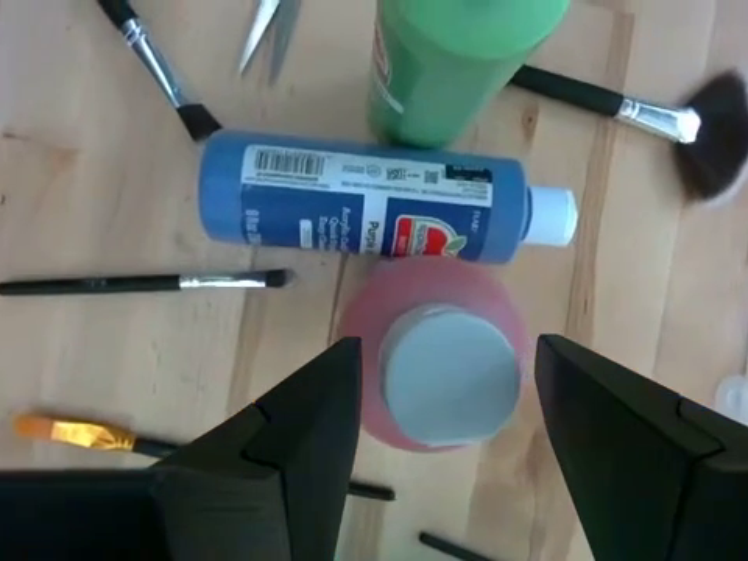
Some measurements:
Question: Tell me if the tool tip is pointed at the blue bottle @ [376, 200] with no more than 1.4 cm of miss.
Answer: no

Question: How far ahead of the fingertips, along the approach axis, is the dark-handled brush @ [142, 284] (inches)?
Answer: 5.1 in

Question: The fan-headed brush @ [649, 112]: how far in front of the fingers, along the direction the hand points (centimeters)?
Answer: 18.0 cm

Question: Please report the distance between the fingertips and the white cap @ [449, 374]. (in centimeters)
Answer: 1.1 cm

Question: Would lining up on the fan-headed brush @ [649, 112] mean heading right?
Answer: yes

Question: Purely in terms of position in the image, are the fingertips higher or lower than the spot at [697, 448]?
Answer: higher

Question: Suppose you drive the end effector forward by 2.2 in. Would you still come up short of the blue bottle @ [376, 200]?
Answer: yes

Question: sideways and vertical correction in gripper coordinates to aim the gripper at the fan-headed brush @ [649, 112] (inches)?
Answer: right 4.5 in, up 1.7 in

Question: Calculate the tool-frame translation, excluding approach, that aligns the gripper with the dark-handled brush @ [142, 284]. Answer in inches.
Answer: left 5.5 in, down 1.2 in

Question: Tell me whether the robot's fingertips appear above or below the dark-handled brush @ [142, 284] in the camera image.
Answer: below

